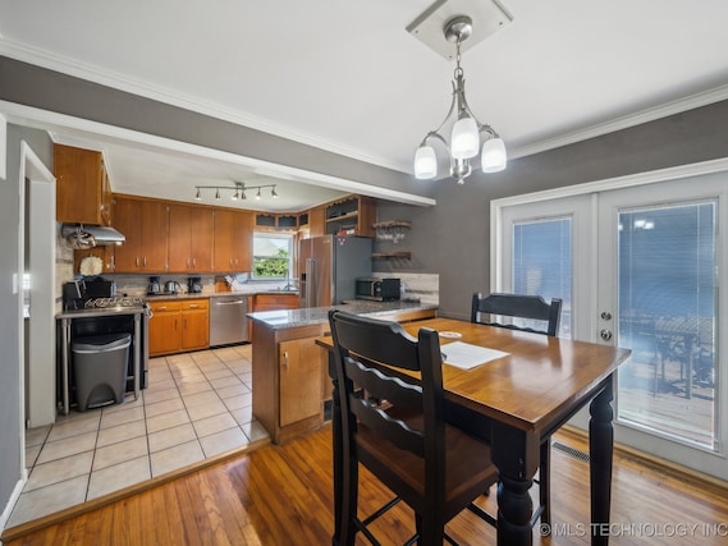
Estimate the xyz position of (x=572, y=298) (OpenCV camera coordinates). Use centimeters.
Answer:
(168, 21, 249)

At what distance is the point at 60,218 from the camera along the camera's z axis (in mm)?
2576

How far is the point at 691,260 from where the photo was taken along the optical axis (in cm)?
200

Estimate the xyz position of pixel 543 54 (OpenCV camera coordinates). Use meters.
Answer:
(0.90, -1.11, 1.56)

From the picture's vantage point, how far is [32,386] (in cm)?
243

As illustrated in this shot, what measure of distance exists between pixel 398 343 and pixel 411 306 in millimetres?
2572

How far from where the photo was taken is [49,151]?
238 centimetres

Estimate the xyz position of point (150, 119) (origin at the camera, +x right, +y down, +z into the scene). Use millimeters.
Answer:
(-1277, -917, 1811)

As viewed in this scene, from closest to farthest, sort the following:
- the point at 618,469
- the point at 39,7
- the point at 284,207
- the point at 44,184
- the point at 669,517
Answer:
the point at 39,7
the point at 669,517
the point at 618,469
the point at 44,184
the point at 284,207

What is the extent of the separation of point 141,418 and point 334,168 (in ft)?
8.99

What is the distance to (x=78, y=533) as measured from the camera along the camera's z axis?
59.5 inches

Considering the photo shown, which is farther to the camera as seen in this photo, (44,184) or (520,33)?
(44,184)

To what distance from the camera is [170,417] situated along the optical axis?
8.69ft

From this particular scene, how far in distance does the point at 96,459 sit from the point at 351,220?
11.7ft

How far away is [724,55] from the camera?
5.17 feet

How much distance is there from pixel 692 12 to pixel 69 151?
13.4 ft

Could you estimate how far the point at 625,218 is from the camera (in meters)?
2.24

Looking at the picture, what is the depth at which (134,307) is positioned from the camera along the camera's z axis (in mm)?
3164

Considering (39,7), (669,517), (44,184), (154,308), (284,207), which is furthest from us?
(284,207)

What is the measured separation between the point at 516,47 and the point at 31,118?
7.92ft

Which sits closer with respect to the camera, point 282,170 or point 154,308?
point 282,170

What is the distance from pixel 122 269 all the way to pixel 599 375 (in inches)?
210
